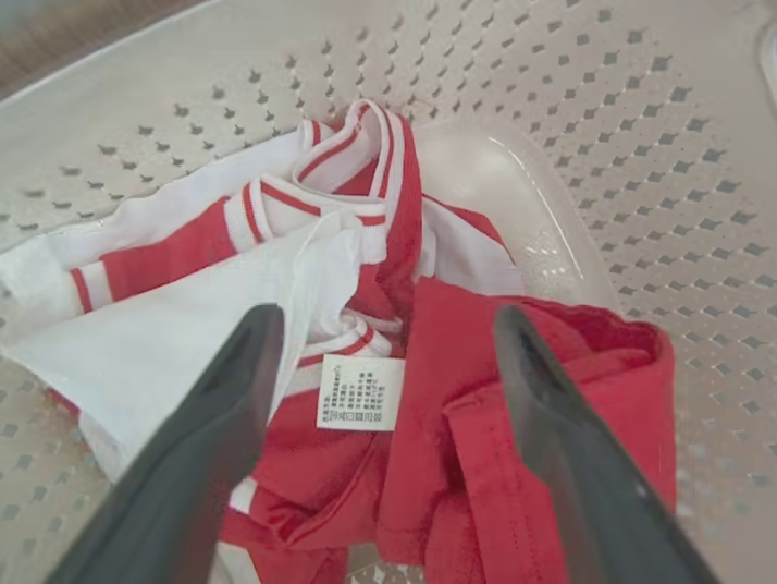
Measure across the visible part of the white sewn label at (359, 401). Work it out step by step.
Real size ~ 2.7 cm
Edge pixels: (358, 431), (362, 358)
Apparent size = sqrt((362 - 358)**2 + (431 - 358)**2) = 73 px
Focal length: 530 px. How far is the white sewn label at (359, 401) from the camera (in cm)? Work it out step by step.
Distance = focal length * real size / apparent size = 530 * 2.7 / 73 = 19.6 cm
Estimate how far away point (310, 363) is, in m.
0.202
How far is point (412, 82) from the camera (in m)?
0.231
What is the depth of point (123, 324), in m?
0.206
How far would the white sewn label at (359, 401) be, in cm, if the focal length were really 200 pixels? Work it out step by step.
Distance = focal length * real size / apparent size = 200 * 2.7 / 73 = 7.4 cm
